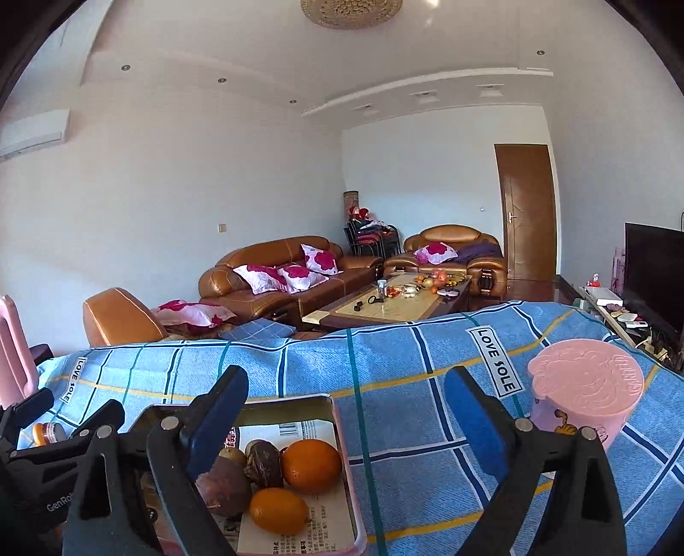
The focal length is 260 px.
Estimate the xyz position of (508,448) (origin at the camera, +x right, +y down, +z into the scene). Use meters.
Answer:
(0.049, 0.046, 0.057)

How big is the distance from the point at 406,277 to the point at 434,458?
2.10m

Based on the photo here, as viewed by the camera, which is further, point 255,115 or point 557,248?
point 557,248

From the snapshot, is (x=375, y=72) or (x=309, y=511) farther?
(x=375, y=72)

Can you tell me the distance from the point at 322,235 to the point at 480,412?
13.102 feet

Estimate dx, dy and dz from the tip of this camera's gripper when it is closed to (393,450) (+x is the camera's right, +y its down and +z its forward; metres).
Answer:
(0.042, 0.100, 0.070)

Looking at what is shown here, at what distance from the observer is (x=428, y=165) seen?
12.115 feet

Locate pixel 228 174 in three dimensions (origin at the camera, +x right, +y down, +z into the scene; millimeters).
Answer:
(-1305, -1340, 2512)

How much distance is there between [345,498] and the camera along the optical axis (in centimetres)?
15.4

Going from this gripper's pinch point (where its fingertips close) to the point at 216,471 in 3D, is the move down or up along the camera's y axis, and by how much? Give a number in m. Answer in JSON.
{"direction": "down", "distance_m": 0.084}

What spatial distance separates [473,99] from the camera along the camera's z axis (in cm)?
276.4

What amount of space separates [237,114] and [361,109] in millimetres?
1956

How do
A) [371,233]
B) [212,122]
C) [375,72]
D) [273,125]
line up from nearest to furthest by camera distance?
[212,122]
[375,72]
[273,125]
[371,233]

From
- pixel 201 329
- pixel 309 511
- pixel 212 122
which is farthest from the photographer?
pixel 212 122

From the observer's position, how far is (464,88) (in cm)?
248.8

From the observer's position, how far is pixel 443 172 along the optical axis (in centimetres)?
361.8

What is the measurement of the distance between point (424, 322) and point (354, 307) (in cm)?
131.2

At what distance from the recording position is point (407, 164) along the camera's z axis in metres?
3.85

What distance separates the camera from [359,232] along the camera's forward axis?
12.894ft

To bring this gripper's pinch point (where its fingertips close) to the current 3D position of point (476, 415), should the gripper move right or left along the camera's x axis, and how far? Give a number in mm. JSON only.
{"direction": "right", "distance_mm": 46}

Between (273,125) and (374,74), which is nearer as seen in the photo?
(374,74)

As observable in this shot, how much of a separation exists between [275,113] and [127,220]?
2.49 m

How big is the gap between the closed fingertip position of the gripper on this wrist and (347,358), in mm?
154

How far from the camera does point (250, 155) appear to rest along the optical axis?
8.951 feet

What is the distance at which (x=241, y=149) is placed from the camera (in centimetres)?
261.4

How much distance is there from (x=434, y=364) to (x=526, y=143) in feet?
14.44

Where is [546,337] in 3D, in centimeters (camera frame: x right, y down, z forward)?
(24.7, 5.3, 24.9)
